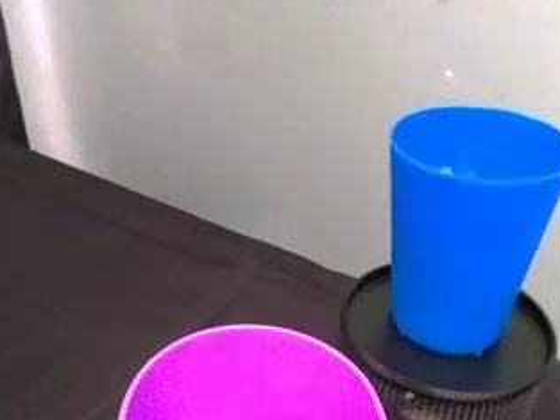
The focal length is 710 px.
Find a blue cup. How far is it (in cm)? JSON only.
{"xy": [453, 190], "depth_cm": 23.1}
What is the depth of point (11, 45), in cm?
105.8
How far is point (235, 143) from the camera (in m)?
0.881
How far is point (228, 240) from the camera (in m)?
0.510
